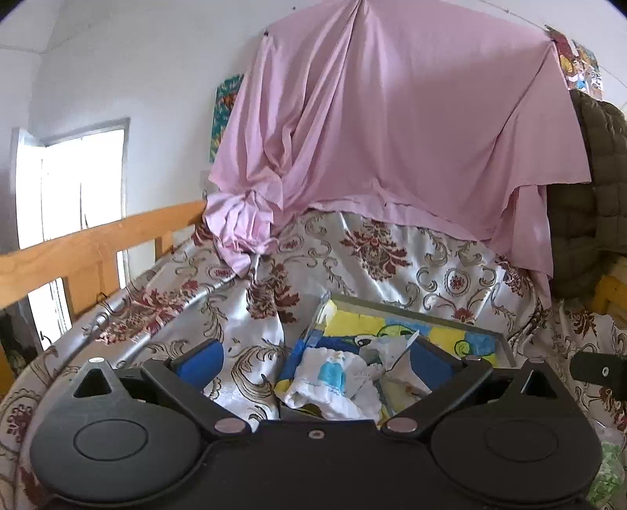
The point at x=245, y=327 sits 15.5 inches from the camera.
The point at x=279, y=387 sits 12.4 inches from the camera.
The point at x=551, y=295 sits 24.4 inches from the camera.
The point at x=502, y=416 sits 2.2 inches from the camera.
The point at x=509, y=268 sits 24.2 inches from the camera.
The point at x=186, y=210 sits 25.0 inches from the camera.
